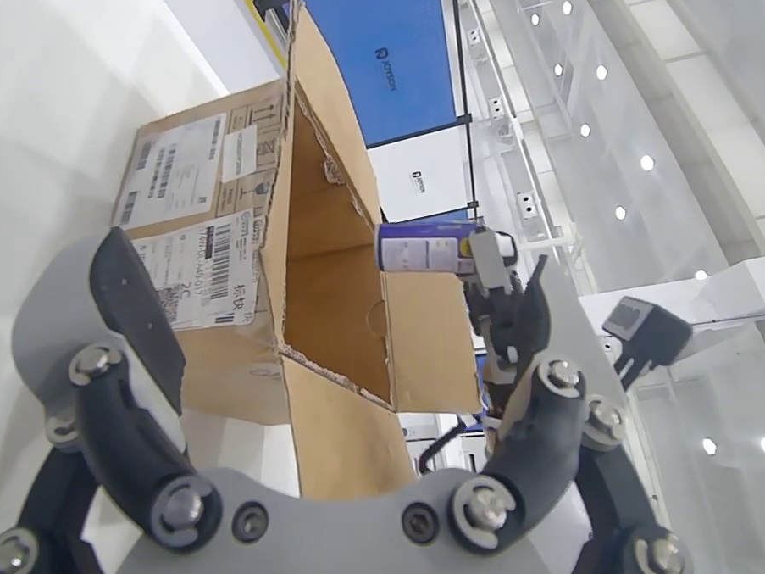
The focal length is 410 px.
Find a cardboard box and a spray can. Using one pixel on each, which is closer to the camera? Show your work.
Cardboard box: at (249, 201), depth: about 28.6 cm
Spray can: at (404, 245), depth: about 34.5 cm
Compare the depths: 28.6 < 34.5
Closer to the camera: cardboard box
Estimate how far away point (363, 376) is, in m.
0.522
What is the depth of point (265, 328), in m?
0.231
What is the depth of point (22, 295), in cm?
25.2
